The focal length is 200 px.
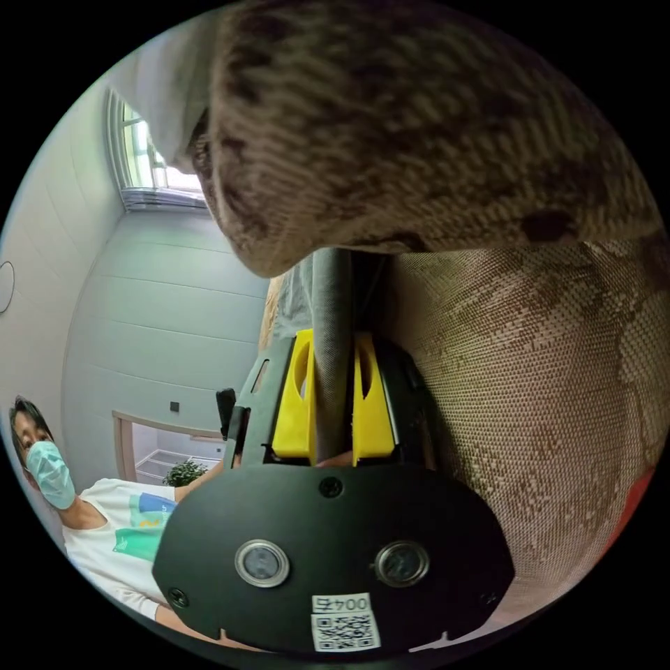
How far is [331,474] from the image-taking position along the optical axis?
0.05m

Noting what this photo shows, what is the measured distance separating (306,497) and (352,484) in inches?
0.52

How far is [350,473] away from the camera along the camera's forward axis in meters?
0.05

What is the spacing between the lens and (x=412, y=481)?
1.76 inches

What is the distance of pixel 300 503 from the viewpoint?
41 mm

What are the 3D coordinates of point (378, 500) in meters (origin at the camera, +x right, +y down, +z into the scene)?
(0.011, 0.043, 0.041)

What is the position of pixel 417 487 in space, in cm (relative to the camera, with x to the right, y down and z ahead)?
(2.3, 4.2, 4.3)

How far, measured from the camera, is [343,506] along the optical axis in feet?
0.13

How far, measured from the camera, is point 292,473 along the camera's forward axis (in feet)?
0.16

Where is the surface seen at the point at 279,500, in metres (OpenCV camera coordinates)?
(-0.016, 0.043, 0.041)

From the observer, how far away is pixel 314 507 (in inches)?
1.57

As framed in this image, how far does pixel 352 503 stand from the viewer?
4.1 centimetres

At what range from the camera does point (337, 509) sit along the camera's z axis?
0.129 feet
